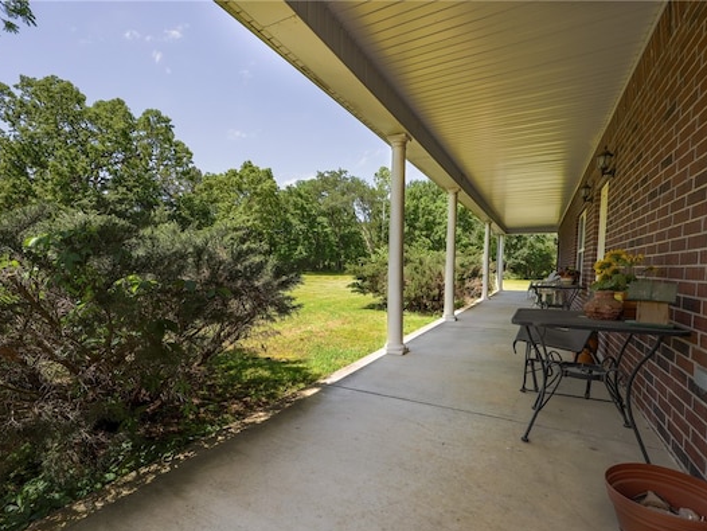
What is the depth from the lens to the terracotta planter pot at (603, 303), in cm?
226.2
